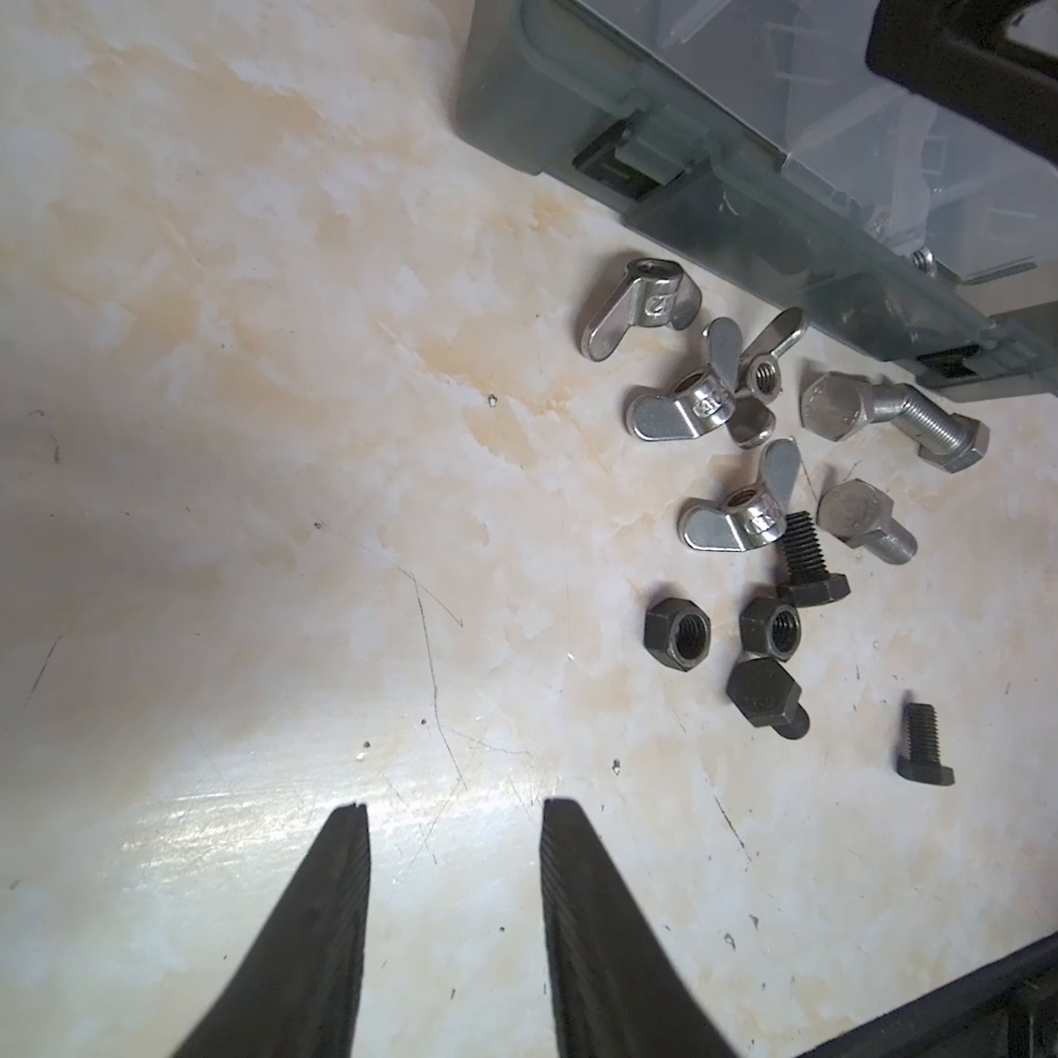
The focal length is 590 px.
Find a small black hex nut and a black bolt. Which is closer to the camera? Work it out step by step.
Small black hex nut: pixel (679, 626), depth ≈ 20.7 cm
Black bolt: pixel (920, 765), depth ≈ 26.2 cm
Comparison: 20.7 < 26.2
Closer to the camera: small black hex nut
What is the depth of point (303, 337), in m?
0.158
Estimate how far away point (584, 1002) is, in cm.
6.9
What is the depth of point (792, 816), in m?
0.240
